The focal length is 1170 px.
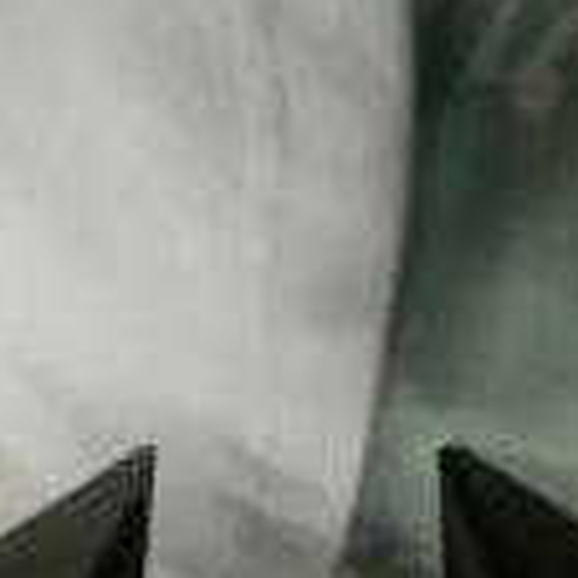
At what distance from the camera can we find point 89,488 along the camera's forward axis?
0.17 m

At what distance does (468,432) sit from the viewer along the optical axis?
0.21 metres

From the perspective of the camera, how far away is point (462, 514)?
0.580ft

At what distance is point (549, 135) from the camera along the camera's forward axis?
6.16 inches

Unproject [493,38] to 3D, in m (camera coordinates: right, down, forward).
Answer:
(0.026, -0.032, 0.149)

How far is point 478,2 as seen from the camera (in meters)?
0.15

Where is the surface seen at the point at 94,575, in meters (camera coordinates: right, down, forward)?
(-0.025, 0.036, 0.150)

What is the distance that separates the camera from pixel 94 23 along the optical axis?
17.7 cm

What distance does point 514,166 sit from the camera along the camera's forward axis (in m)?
0.16

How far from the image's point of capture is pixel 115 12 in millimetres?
173

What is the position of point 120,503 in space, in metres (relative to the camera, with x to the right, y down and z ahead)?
(-0.024, 0.030, 0.166)

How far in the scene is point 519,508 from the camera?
167 mm
